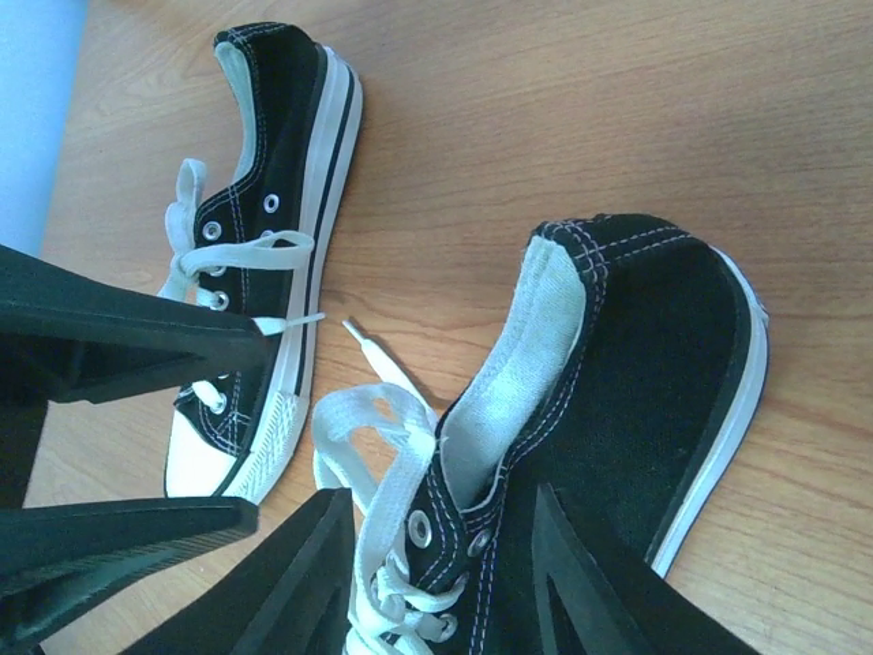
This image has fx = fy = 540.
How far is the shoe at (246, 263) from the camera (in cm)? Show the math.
Real span ≈ 7.1 cm
Edges: (173, 250), (321, 277)
Span in the image = sqrt((321 - 173)^2 + (277 - 250)^2) = 150 px
Depth = focal length * real span / span in the image = 540 * 7.1 / 150 = 25.6 cm
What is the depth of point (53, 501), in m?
0.483
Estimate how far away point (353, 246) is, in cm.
26.7
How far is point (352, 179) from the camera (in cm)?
27.4
